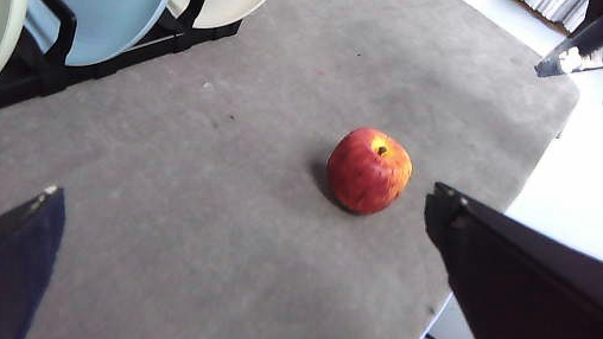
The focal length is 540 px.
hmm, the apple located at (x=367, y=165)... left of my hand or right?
Right, no doubt.
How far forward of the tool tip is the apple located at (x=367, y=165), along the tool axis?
Roughly 301 mm.
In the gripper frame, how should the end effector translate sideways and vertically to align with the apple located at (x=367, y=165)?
Move the gripper 103 mm right and 149 mm down.
